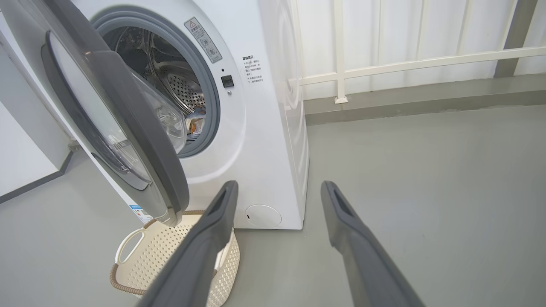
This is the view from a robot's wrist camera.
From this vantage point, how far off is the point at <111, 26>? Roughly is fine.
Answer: ~38 cm.
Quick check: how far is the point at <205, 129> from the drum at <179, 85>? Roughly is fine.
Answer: ~37 cm.
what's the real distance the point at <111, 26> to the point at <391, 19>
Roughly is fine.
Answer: ~109 cm.
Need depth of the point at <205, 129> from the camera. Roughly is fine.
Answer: ~47 cm.
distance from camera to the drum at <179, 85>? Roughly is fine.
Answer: ~74 cm.
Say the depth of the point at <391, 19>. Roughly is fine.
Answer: ~94 cm.
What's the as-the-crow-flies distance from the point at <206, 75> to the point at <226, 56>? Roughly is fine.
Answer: ~6 cm.
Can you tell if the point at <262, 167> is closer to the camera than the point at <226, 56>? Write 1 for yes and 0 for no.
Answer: 0
